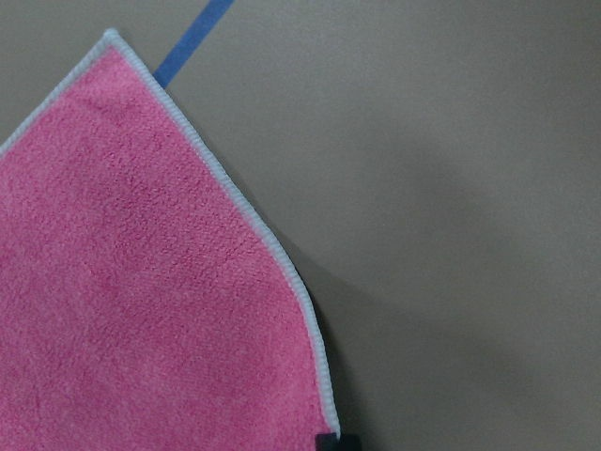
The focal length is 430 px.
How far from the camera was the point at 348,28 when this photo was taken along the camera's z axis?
198mm

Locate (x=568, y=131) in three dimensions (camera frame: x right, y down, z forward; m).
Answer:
(0.110, -0.038, 0.177)

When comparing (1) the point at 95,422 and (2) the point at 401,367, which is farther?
(1) the point at 95,422

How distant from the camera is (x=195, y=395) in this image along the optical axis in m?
0.214

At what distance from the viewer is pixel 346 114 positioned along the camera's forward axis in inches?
7.80

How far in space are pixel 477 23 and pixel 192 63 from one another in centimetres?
13.3

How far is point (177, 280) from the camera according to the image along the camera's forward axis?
21.8cm

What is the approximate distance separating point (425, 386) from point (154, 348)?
133 millimetres

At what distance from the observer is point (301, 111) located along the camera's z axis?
20.3cm

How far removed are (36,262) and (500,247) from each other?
0.238 meters

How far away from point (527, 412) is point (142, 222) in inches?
7.81

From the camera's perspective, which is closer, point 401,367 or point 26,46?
point 401,367

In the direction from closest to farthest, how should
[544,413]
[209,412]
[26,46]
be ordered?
[544,413] < [209,412] < [26,46]

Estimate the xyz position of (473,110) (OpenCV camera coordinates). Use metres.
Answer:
(0.074, -0.049, 0.185)

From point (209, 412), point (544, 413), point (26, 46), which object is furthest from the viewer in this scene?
point (26, 46)

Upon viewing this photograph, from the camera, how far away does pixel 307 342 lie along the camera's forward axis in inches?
7.84

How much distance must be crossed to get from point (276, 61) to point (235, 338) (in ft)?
0.441

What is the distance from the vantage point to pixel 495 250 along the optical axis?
0.603 ft

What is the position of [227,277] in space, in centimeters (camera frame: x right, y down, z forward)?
(-3.6, 2.6, 21.1)

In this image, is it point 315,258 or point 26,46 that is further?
point 26,46

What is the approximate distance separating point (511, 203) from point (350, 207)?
0.068 meters

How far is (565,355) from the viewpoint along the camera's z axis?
17.8 centimetres

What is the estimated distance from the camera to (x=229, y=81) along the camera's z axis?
212 mm
